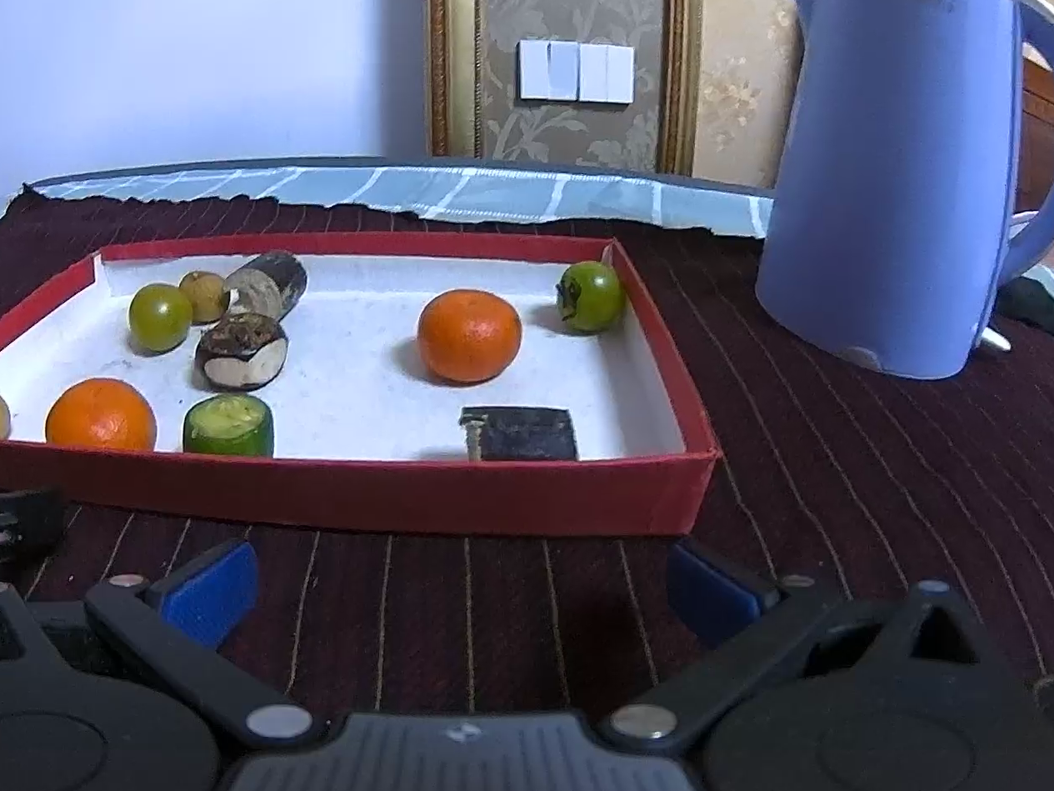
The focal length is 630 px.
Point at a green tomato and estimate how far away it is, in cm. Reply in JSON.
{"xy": [590, 297], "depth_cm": 28.0}
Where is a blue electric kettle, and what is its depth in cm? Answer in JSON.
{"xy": [886, 260], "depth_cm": 25.3}
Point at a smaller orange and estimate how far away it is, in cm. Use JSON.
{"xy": [104, 414], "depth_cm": 18.9}
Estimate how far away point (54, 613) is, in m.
0.075
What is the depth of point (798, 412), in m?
0.243
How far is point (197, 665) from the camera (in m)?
0.065
